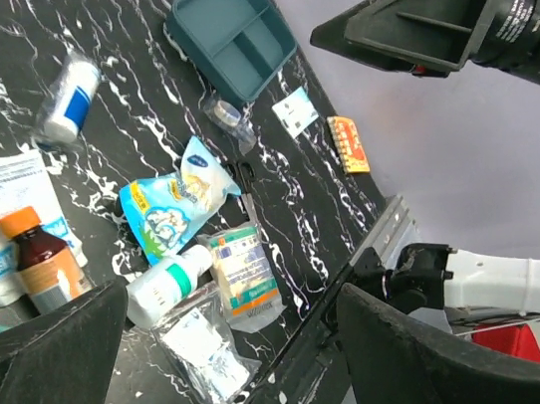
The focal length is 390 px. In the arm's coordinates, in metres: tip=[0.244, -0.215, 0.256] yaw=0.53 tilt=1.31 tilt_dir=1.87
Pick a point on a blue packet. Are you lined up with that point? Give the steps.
Blue packet: pixel (166, 208)
Where the gripper would land if it went straight down: (43, 340)
Offset right in the image: about 0.090 m
Offset up in the image: about 0.138 m
Image right, in the arm's axes = (cos(yaw), sin(yaw)) = (cos(0.53), sin(0.53)) = (0.863, 0.506)
Image up, in the arm's axes = (-sin(yaw), cos(yaw)) = (-0.506, 0.863)
Move = offset right * image right + offset up * image up = 0.090 * (0.863, 0.506) + 0.138 * (-0.506, 0.863) = (0.008, 0.165) m
New position = tip + move = (0.244, -0.215) + (0.008, 0.165) = (0.252, -0.050) m
Length of the move = sqrt(0.008^2 + 0.165^2) = 0.165 m
Lined up (within 0.02 m)? 0.165 >= 0.02, so no
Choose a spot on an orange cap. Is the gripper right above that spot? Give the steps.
Orange cap: pixel (23, 219)
Where the gripper would land if it went straight down: (43, 340)
Offset right in the image: about -0.041 m
Offset up in the image: about 0.082 m
Image right, in the arm's axes = (cos(yaw), sin(yaw)) = (cos(0.53), sin(0.53)) = (0.863, 0.506)
Image up, in the arm's axes = (-sin(yaw), cos(yaw)) = (-0.506, 0.863)
Move = offset right * image right + offset up * image up = -0.041 * (0.863, 0.506) + 0.082 * (-0.506, 0.863) = (-0.077, 0.050) m
New position = tip + move = (0.244, -0.215) + (-0.077, 0.050) = (0.167, -0.165) m
Length of the move = sqrt((-0.077)^2 + 0.050^2) = 0.092 m
Lined up (within 0.02 m)? 0.092 >= 0.02, so no
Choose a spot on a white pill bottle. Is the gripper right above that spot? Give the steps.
White pill bottle: pixel (80, 75)
Where the gripper would land if it went straight down: (43, 340)
Offset right in the image: about -0.018 m (as if seen from straight overhead; perspective puts the point's pixel right of the landing spot)
Offset up in the image: about 0.245 m
Image right, in the arm's axes = (cos(yaw), sin(yaw)) = (cos(0.53), sin(0.53)) = (0.863, 0.506)
Image up, in the arm's axes = (-sin(yaw), cos(yaw)) = (-0.506, 0.863)
Move = offset right * image right + offset up * image up = -0.018 * (0.863, 0.506) + 0.245 * (-0.506, 0.863) = (-0.140, 0.202) m
New position = tip + move = (0.244, -0.215) + (-0.140, 0.202) = (0.104, -0.013) m
Length of the move = sqrt((-0.140)^2 + 0.202^2) = 0.246 m
Lined up (within 0.02 m)? 0.246 >= 0.02, so no
